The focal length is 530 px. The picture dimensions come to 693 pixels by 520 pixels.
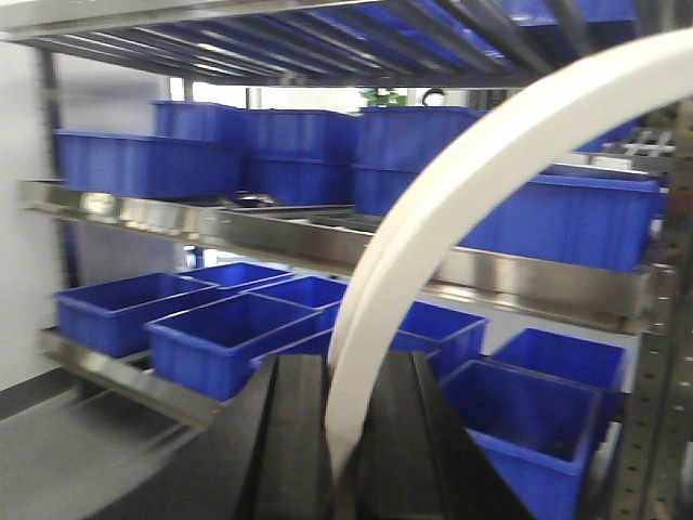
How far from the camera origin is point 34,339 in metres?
1.974

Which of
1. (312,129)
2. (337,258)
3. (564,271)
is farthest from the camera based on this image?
(312,129)

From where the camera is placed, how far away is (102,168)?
151.9cm

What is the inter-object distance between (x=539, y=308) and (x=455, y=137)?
0.443m

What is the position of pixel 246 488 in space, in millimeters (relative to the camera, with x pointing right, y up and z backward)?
(-12, -33, -71)

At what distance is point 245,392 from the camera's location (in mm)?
97

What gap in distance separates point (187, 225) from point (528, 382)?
1024 mm

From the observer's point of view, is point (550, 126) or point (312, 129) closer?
point (550, 126)

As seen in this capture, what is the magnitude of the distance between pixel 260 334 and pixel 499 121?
195.6 centimetres

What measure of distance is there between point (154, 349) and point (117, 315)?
0.605ft

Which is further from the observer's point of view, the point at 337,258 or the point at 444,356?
the point at 444,356

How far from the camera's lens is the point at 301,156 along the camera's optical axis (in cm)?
176.5

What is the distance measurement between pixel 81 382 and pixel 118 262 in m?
0.512

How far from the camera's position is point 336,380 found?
9.0 cm

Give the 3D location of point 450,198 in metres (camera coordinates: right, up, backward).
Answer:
(0.018, 0.006, -0.082)

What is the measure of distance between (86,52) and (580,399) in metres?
1.839

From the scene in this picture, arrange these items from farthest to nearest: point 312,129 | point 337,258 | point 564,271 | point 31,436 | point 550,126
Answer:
point 31,436 → point 312,129 → point 337,258 → point 564,271 → point 550,126

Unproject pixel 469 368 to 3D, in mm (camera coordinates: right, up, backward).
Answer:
(383, -378, -1552)

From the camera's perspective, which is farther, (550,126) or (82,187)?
(82,187)

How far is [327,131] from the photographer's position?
5.694 feet

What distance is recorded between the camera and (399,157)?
1.456m

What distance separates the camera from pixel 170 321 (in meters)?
1.691

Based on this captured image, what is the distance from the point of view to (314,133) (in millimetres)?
1725
